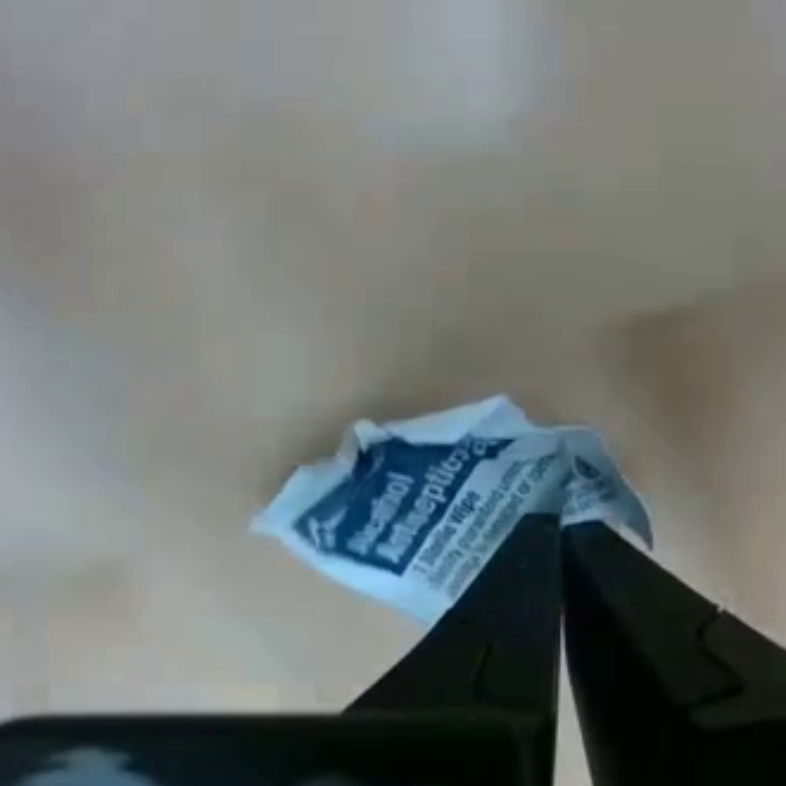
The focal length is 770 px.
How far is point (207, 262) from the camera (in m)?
0.098
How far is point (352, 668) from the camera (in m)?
0.139
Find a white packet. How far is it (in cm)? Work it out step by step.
Pixel: (397, 514)
Endpoints: (300, 557), (603, 445)
Size in the image = √((603 − 300)² + (557 − 445)²) = 323 px
True size ≈ 5.0 cm
Distance from the camera = focal length × true size ÷ size in the image = 770 × 5.0 ÷ 323 = 11.9 cm
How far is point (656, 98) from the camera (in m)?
0.083
